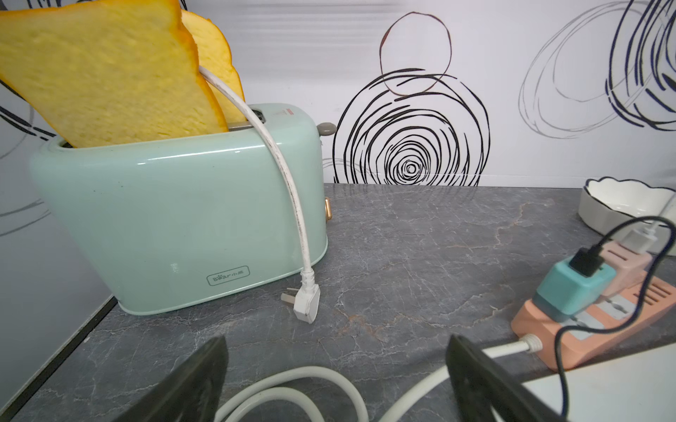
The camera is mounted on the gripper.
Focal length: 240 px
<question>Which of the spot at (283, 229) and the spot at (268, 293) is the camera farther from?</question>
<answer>The spot at (268, 293)</answer>
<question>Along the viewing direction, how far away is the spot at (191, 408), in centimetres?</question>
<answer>Approx. 7.4cm</answer>
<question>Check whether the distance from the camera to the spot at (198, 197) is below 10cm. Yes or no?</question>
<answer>No</answer>
